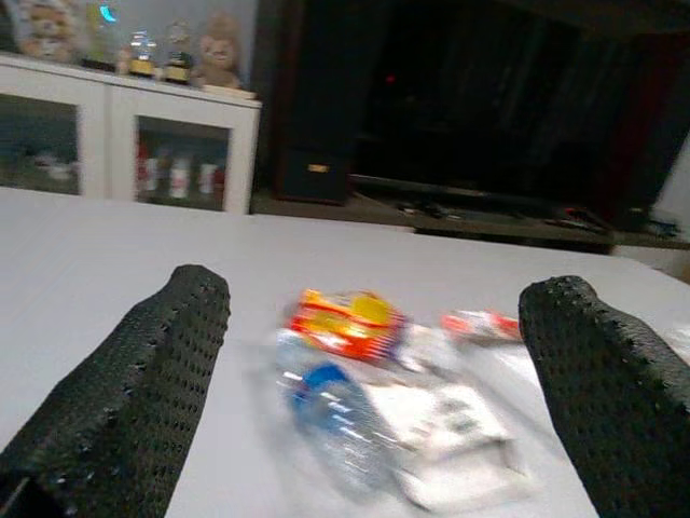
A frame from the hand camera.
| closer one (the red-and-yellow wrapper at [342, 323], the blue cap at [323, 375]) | the blue cap |
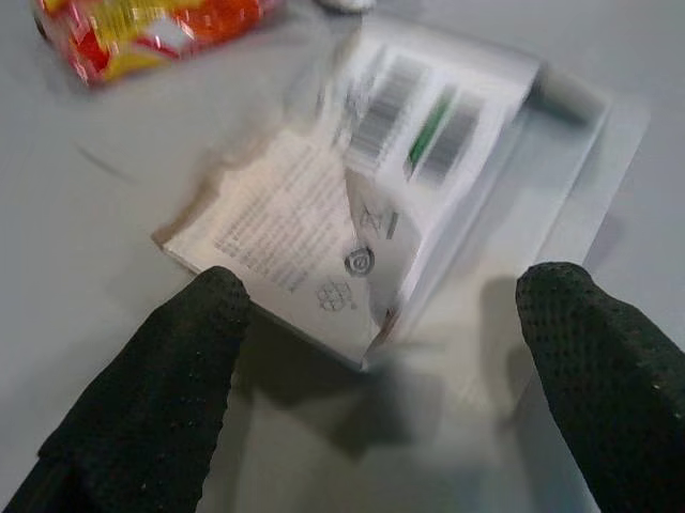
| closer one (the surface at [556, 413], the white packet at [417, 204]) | the surface at [556, 413] |
